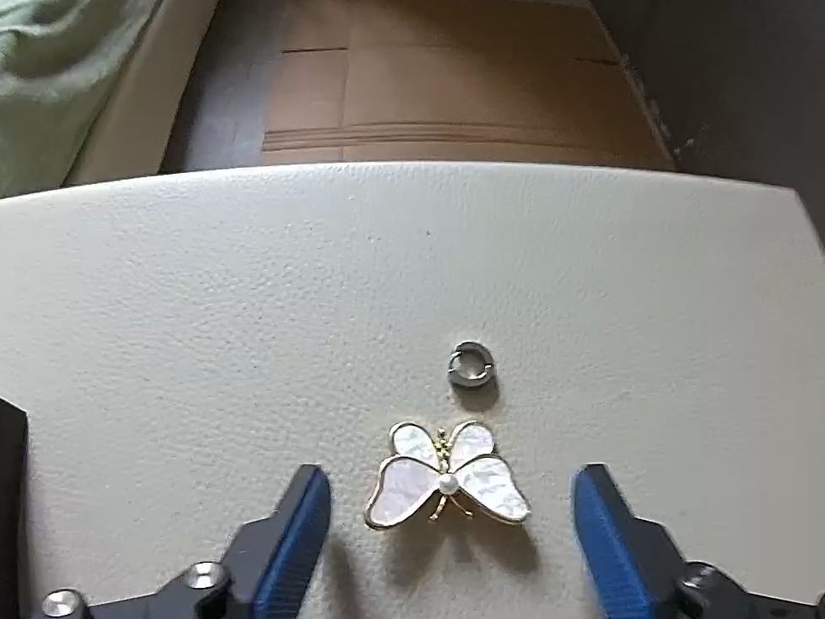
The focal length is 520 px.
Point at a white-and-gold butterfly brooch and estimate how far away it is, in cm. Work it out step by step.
Pixel: (461, 463)
Opposite edges: (378, 476), (510, 471)
Size in the image = √((510 - 378)² + (476 - 471)²) = 132 px
Actual size ≈ 3.3 cm
Depth = focal length × actual size / size in the image = 520 × 3.3 / 132 = 13.0 cm
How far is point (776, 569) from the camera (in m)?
0.13
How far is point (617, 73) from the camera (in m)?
0.90
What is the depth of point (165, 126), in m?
0.56
